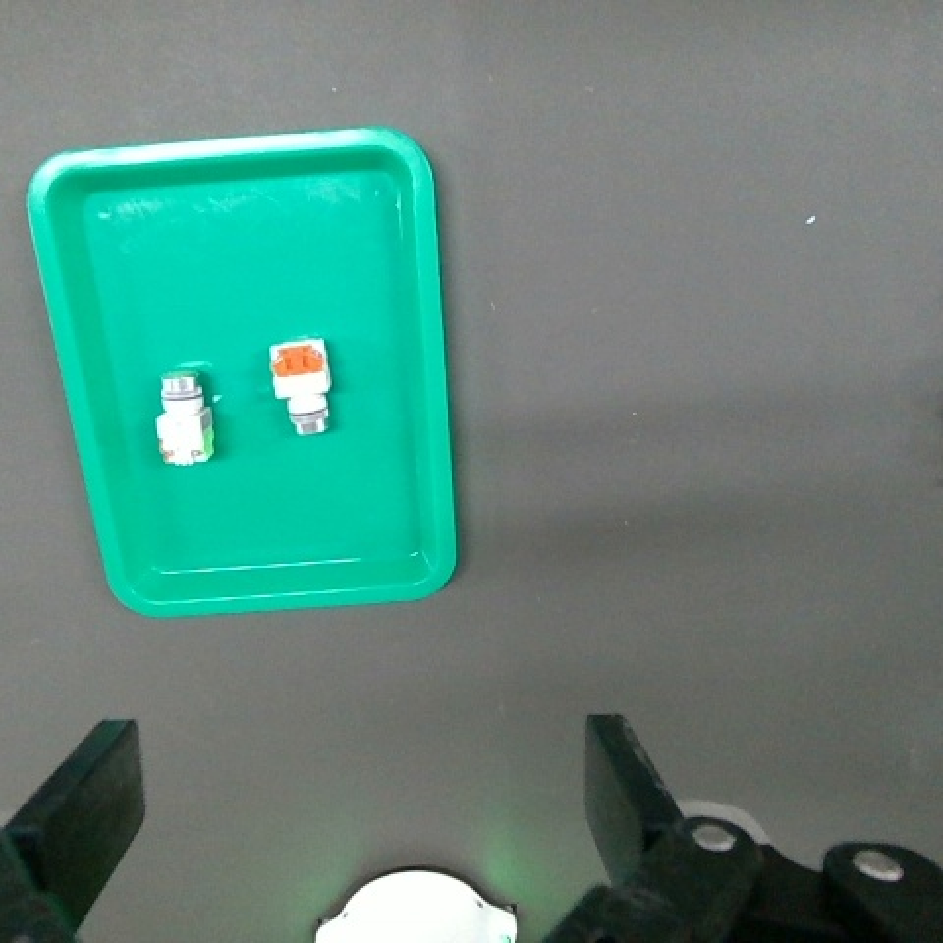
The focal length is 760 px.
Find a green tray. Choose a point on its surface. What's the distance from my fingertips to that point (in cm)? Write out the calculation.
Where the fingertips would meet: pixel (366, 767), depth ≈ 16.4 cm
Green tray: pixel (201, 254), depth ≈ 52.5 cm
Forward = object depth - fingertip depth = 52.5 - 16.4 = 36.1 cm
Right of the fingertips ≈ -13.7 cm
Down from the fingertips ≈ -21.8 cm
Distance = √(forward² + right² + down²) = √(36.1² + (-13.7)² + (-21.8)²) = 44.3 cm
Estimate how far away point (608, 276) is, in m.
0.533
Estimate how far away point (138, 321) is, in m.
0.538
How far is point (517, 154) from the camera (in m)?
0.507
